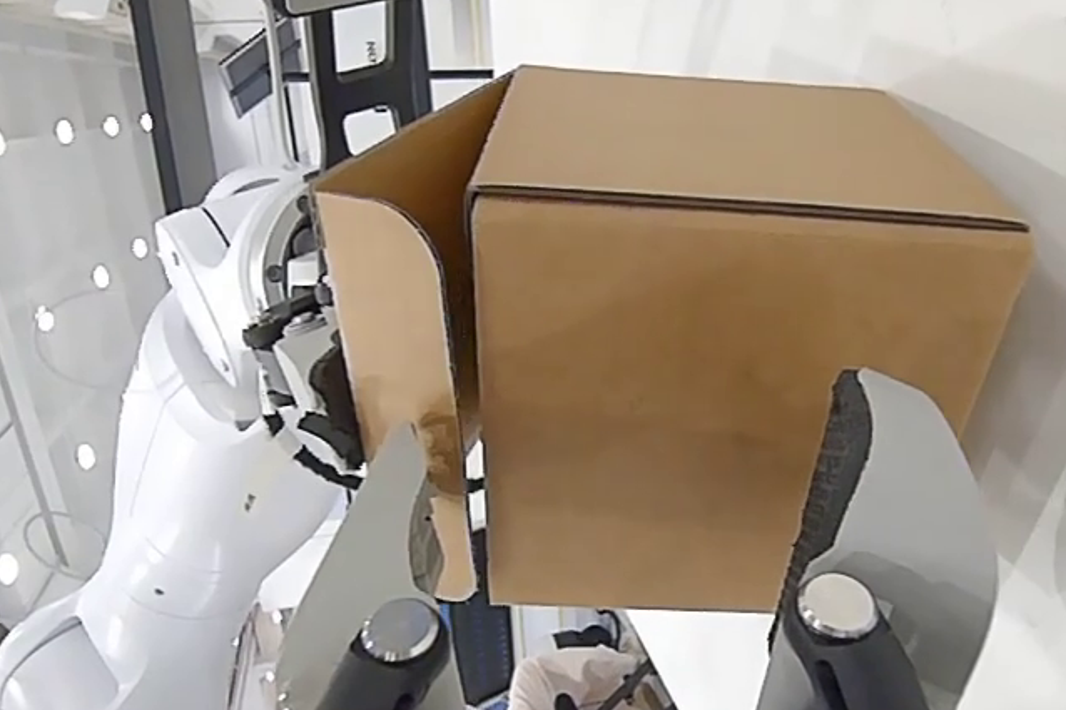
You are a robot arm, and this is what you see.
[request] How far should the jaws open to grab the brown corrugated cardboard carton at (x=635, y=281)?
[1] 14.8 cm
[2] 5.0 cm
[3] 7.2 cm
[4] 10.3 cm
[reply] [4] 10.3 cm
